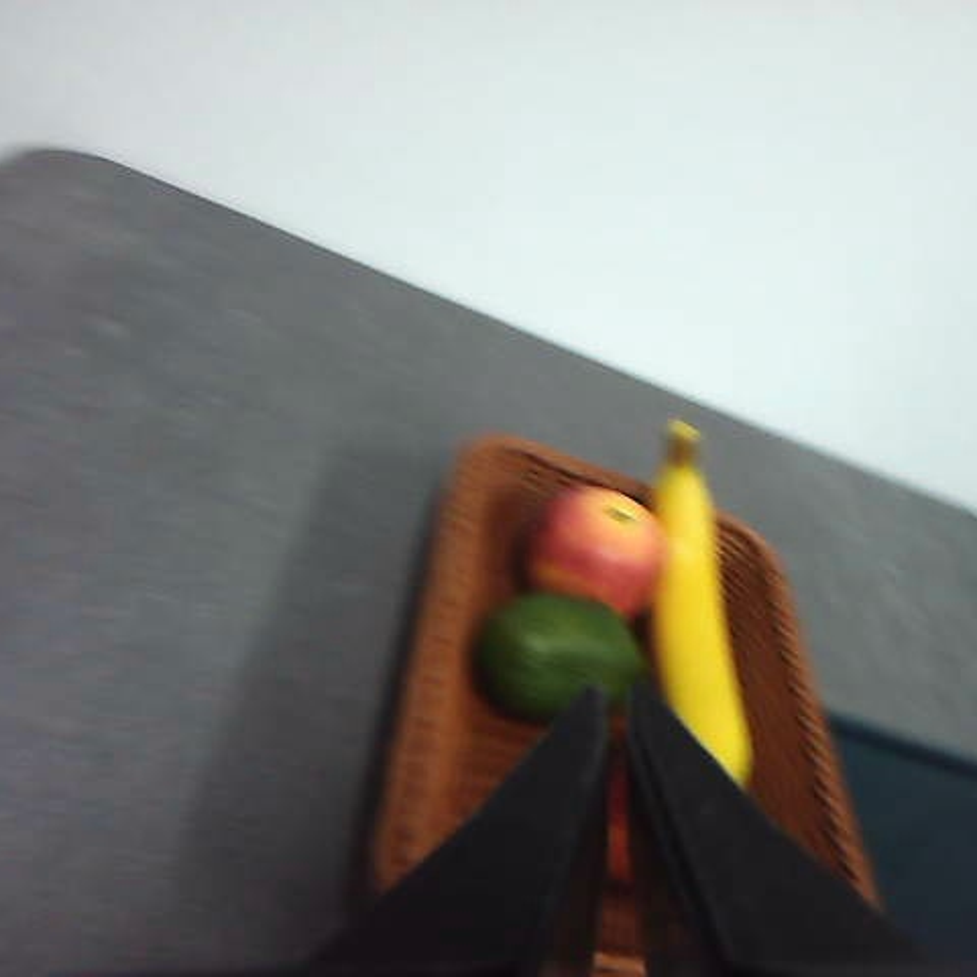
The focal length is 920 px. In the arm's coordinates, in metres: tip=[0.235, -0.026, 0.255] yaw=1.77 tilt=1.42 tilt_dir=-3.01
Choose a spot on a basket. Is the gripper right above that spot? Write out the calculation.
Basket: pixel (430, 713)
Where the gripper would land: below the picture
Error right in the picture ≈ -0.001 m
Error up in the picture ≈ 0.160 m
Picture right, in the arm's axes = (cos(yaw), sin(yaw)) = (cos(1.77), sin(1.77)) = (-0.198, 0.980)
Picture up, in the arm's axes = (-sin(yaw), cos(yaw)) = (-0.980, -0.198)
Move = error right × picture right + error up × picture up = -0.001 × (-0.198, 0.980) + 0.160 × (-0.980, -0.198) = (-0.157, -0.033) m
New position = tip + move = (0.235, -0.026) + (-0.157, -0.033) = (0.078, -0.059) m
Length of the move = √((-0.157)² + (-0.033)²) = 0.160 m
Lined up (within 0.02 m)? 0.160 ≥ 0.02, so no
